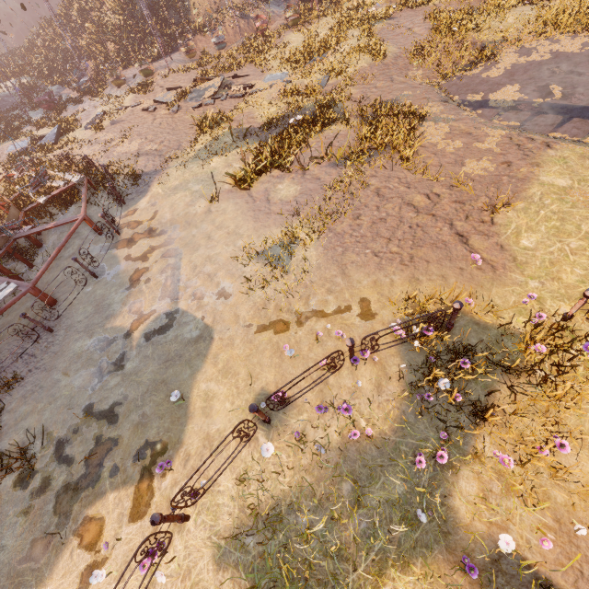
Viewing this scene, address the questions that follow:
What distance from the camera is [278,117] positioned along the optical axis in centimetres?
1295

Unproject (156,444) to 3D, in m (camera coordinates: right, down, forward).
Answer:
(-2.75, 3.01, 5.88)

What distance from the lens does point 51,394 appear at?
715 cm

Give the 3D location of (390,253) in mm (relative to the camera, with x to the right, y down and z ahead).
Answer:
(2405, -1024, 7363)

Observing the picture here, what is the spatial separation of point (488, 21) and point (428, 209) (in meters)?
13.8

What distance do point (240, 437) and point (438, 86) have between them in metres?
14.7

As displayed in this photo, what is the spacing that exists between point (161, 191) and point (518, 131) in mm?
12525

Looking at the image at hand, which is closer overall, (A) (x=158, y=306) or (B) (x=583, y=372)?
(B) (x=583, y=372)

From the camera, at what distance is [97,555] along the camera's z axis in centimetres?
499

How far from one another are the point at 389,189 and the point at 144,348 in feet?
26.4

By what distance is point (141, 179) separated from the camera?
12.2m

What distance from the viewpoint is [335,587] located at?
13.7 feet

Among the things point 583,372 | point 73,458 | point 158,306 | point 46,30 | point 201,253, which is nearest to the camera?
point 583,372

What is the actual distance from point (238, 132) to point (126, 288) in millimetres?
8160

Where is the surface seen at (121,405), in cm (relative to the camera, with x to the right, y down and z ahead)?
(-385, 247, 657)

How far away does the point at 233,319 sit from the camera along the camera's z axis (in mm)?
7250

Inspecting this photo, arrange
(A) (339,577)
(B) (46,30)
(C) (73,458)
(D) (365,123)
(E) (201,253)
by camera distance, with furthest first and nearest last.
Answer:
1. (B) (46,30)
2. (D) (365,123)
3. (E) (201,253)
4. (C) (73,458)
5. (A) (339,577)

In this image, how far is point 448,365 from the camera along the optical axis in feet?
18.0

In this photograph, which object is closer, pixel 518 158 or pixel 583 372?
pixel 583 372

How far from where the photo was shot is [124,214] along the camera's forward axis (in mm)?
11398

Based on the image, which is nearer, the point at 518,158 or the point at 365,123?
the point at 518,158

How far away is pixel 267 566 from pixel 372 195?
8.64m

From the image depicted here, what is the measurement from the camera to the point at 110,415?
6.48 meters
